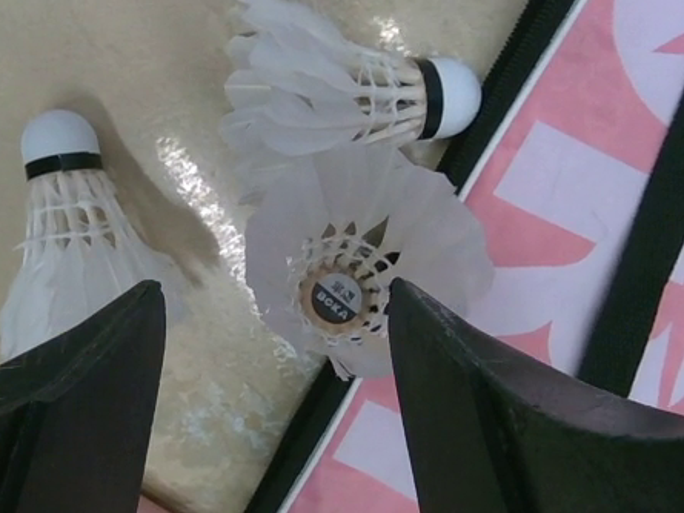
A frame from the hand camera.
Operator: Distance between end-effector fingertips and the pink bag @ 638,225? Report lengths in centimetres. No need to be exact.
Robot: 13 cm
